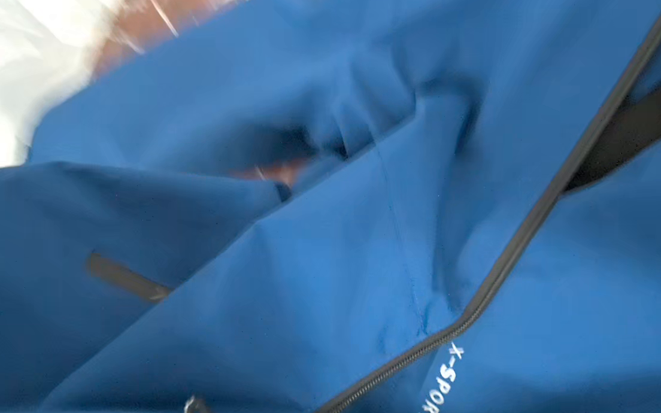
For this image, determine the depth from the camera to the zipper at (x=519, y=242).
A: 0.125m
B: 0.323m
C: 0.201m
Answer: C
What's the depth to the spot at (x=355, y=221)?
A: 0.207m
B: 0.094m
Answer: A
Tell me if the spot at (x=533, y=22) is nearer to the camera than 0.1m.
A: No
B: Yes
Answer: A
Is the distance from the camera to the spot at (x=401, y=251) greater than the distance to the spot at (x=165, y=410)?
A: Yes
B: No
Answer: A
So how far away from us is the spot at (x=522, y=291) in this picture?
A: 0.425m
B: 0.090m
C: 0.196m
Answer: C
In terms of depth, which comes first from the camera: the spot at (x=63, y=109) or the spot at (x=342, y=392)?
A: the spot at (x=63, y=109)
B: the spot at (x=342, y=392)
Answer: B
